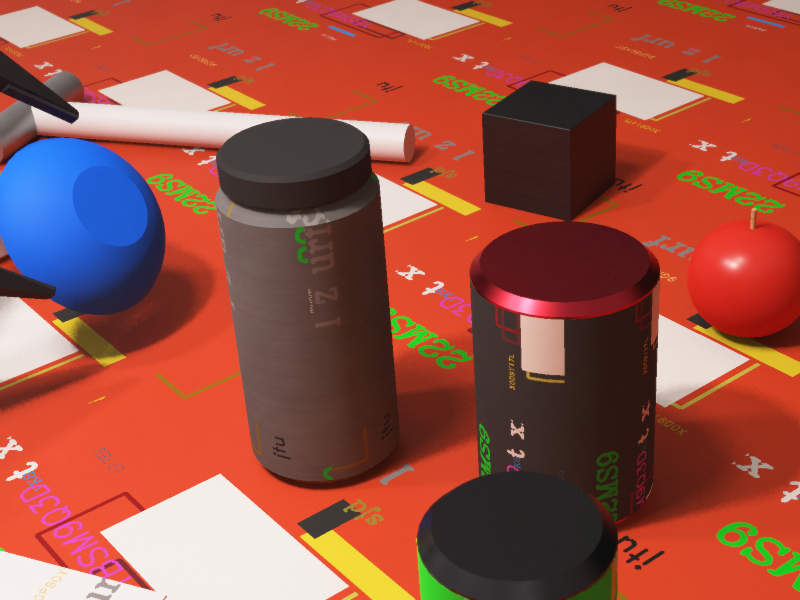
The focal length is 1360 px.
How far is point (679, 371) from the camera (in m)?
0.653
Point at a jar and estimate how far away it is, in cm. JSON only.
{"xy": [309, 296], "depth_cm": 54.1}
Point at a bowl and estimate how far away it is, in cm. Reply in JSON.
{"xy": [82, 224], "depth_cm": 65.5}
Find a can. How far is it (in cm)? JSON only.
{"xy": [568, 358], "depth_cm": 50.8}
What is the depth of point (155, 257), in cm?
69.0
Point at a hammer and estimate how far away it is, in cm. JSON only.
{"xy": [165, 125], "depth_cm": 91.7}
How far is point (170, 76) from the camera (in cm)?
105.3
